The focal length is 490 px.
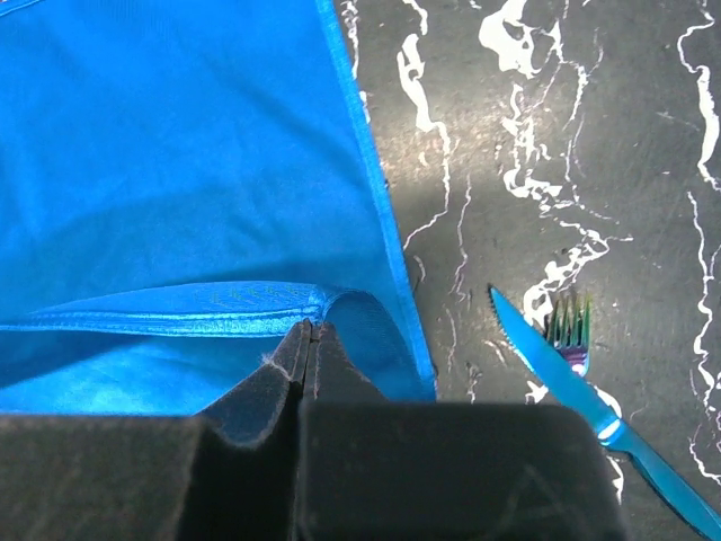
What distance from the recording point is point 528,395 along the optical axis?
0.290 m

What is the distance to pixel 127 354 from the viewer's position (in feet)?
1.037

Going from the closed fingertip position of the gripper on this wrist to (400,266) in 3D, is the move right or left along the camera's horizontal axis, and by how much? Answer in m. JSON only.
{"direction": "right", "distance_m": 0.039}

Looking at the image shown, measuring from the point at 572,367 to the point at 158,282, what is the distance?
0.262 m

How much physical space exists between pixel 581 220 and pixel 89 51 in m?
0.309

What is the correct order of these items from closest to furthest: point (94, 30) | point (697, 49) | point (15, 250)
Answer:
point (697, 49) < point (94, 30) < point (15, 250)

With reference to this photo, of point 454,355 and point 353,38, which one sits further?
point 454,355

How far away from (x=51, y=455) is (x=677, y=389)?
0.330 m

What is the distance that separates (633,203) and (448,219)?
0.099 m

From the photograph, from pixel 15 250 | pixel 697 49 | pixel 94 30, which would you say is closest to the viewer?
pixel 697 49

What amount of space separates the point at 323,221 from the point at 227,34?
122mm

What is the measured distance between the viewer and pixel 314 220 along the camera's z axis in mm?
293

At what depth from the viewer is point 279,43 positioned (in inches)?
10.93

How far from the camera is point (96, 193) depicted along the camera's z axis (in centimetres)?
30.6

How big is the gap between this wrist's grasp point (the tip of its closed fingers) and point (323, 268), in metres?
0.149

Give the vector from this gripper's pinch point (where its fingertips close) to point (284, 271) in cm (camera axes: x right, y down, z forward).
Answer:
(-3.2, -1.9, 15.1)

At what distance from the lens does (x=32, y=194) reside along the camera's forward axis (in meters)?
0.312

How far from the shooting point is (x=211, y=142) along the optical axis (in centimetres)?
29.2

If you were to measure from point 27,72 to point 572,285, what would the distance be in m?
0.359

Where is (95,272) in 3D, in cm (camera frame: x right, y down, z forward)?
(-17.7, 0.1, 31.7)

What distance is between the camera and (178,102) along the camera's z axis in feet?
0.952

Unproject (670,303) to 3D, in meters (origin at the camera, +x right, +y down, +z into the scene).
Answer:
(0.173, 0.019, 0.279)

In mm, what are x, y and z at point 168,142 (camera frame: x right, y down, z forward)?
(-118, -79, 295)

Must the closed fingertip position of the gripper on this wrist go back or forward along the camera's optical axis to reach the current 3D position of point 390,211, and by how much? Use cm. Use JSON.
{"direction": "forward", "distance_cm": 13.9}

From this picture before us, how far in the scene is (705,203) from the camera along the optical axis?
0.268m

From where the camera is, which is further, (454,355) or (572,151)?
(454,355)

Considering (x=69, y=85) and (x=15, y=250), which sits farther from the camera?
(x=15, y=250)
